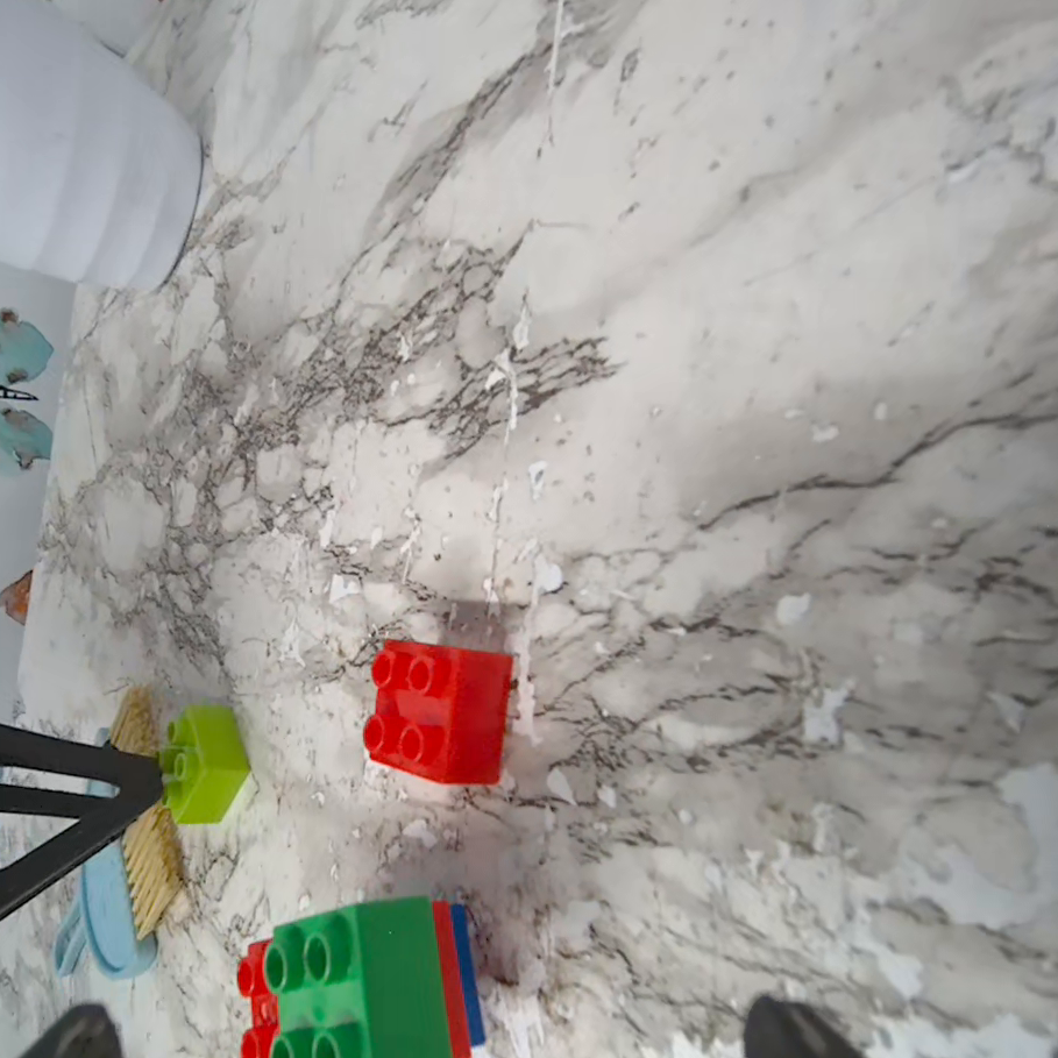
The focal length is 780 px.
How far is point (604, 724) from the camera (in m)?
0.178
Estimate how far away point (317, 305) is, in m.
0.310
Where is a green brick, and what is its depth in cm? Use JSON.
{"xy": [357, 985], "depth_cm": 14.7}
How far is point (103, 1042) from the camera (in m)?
0.098
